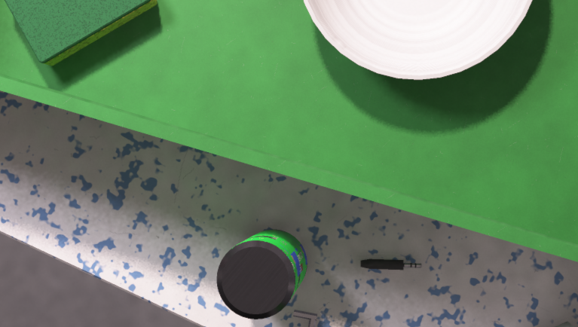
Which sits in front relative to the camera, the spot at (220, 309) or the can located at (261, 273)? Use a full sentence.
Weighing the spot at (220, 309) against the can located at (261, 273) for camera distance, the nearer is the can located at (261, 273).
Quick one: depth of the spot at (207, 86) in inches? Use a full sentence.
Along the camera's viewing axis, the spot at (207, 86) is 33.6 in out.
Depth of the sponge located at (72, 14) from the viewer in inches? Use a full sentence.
From the viewpoint of this photo, the sponge located at (72, 14) is 32.9 in away.
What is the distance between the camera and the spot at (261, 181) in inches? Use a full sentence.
Measured from the camera, the spot at (261, 181) is 33.6 in away.
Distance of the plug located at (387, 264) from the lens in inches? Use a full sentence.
The camera is separated from the plug located at (387, 264) by 33.0 in.
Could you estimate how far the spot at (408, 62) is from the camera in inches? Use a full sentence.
The spot at (408, 62) has a depth from the camera of 32.2 in.
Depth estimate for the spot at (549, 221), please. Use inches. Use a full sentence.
By my estimate, the spot at (549, 221) is 32.8 in from the camera.
